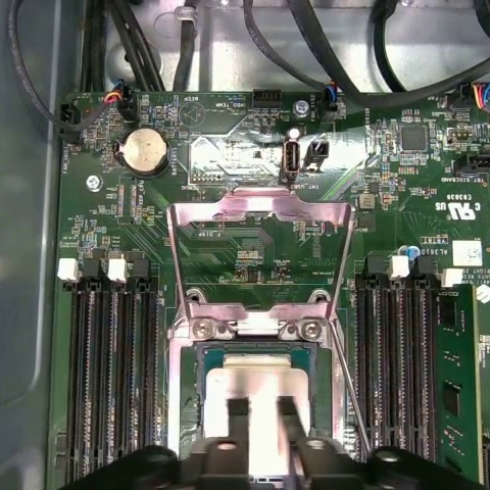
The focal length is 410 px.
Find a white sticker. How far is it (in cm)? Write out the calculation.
Pixel: (467, 250)
Edges: (452, 253), (481, 253)
Apparent size = 481 - 452 = 29 px
Actual size ≈ 1.3 cm
Distance = focal length * actual size / apparent size = 410 * 1.3 / 29 = 18.4 cm
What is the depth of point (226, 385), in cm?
16.7
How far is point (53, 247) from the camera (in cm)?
18.2
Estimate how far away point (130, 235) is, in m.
0.183
